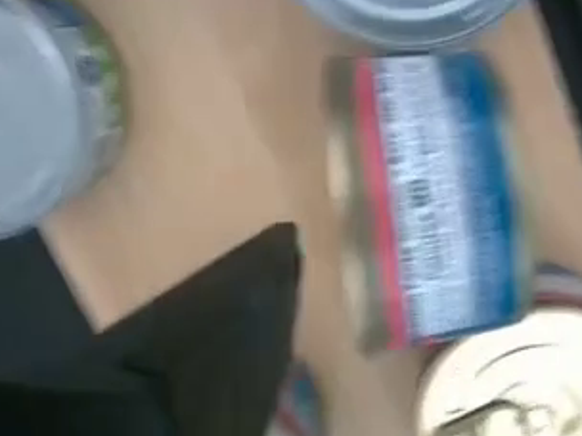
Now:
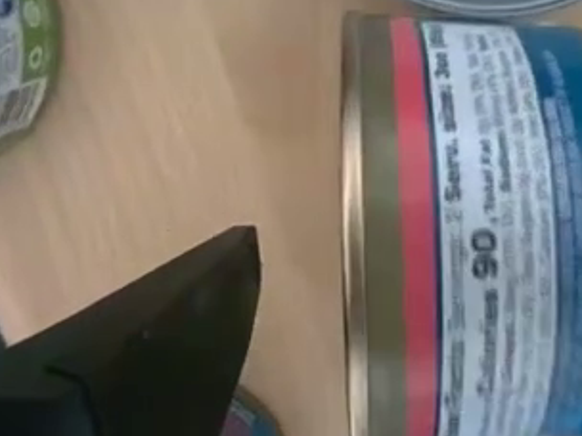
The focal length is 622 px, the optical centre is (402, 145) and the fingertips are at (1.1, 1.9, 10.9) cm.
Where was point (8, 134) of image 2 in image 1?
[97, 170]
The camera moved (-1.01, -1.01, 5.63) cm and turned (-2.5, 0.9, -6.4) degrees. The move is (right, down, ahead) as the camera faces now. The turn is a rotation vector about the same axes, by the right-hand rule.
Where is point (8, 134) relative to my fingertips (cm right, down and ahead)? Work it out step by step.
Match in image 1: (97, 170)
Lens distortion: small
Without the rotation = (97, 170) rotated by (2.5, -0.9, 6.4) degrees = (85, 108)
Shift in x = 85 - 8 = 77 px
Pixels from centre = 85 - 402 = -317 px
Depth = (focal length · move right - pixels from centre · move ahead) / shift = (622 · (-1.01) - (-317) · 5.63) / 77 = (-628.22 - (-1784.71)) / 77 = 1156.49 / 77 = 15.0 cm
Right of the camera ≈ -9.7 cm
Down from the camera ≈ -0.2 cm
From the fingertips = (right, down, depth) - fingertips = (-9.7, -0.2, 15.0) - (1.1, 1.9, 10.9) = (-10.8, -2.1, 4.1) cm
Is that point where the fingertips would close? no
